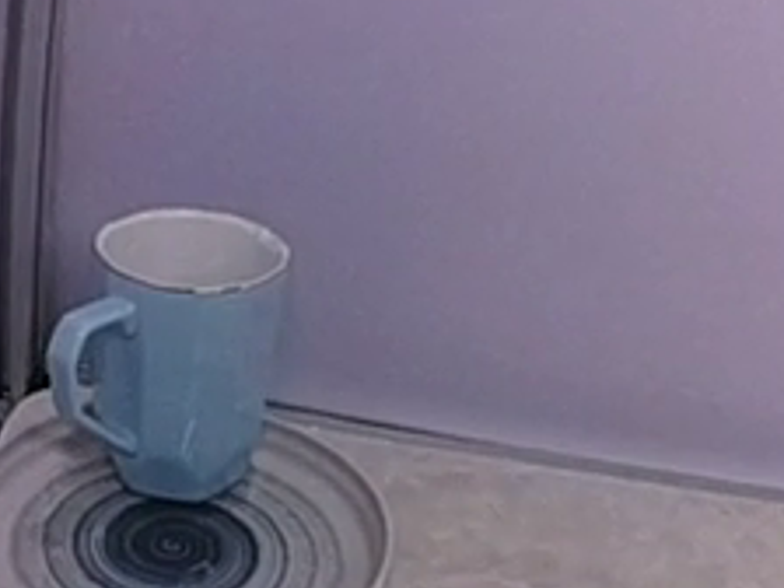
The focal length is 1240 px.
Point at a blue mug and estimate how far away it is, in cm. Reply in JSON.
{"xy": [183, 351], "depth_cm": 47.4}
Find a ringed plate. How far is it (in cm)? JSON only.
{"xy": [176, 558], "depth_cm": 49.4}
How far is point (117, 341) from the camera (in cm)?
47.4
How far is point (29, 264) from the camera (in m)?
0.592
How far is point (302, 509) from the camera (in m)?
0.542
